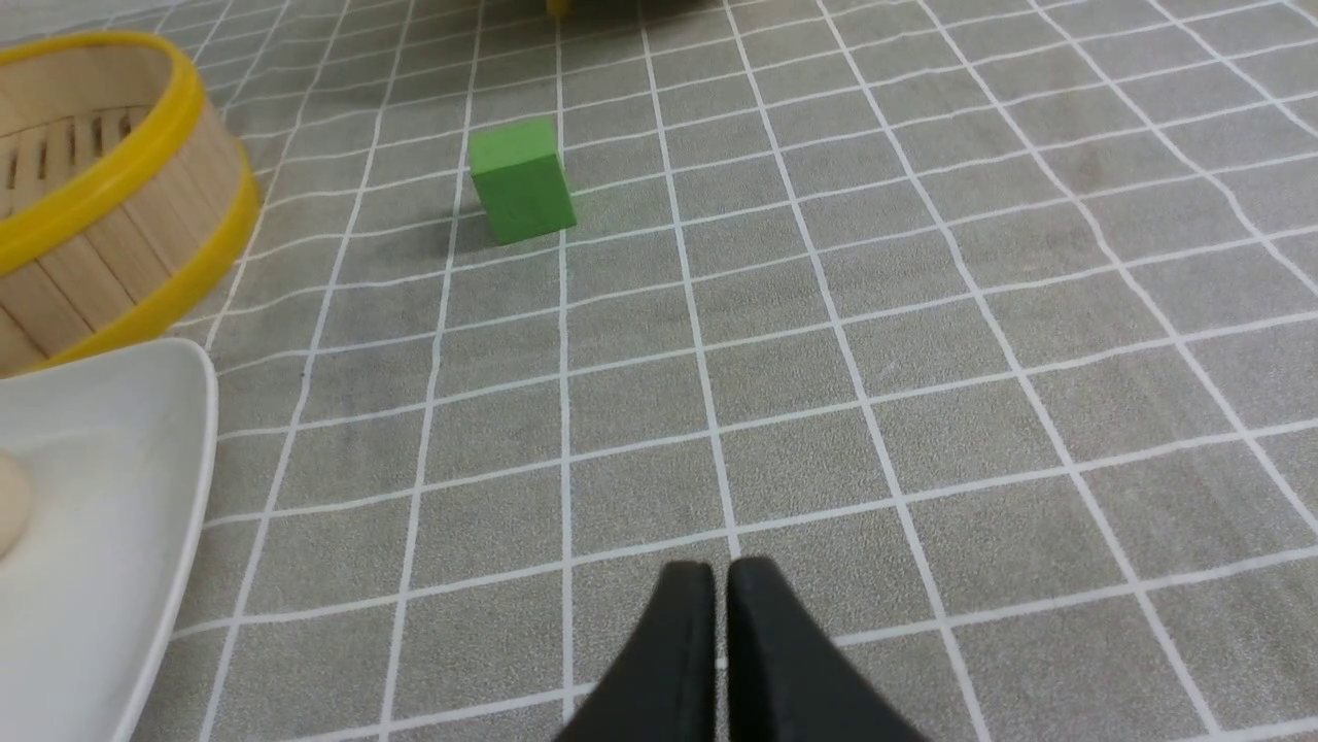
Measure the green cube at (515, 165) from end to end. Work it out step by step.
Physical size ~ 4.4 cm
Edge pixels: (506, 126), (532, 236)
Size in the image = sqrt((532 - 506)**2 + (236 - 126)**2) = 113 px
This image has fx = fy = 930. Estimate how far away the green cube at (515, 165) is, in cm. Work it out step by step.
Depth = focal length * physical size / size in the image = 930 * 4.4 / 113 = 36.2 cm
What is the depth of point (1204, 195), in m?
0.328
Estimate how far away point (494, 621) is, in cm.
25.0
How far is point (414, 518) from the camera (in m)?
0.281
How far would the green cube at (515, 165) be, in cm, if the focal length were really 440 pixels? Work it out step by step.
Depth = focal length * physical size / size in the image = 440 * 4.4 / 113 = 17.1 cm
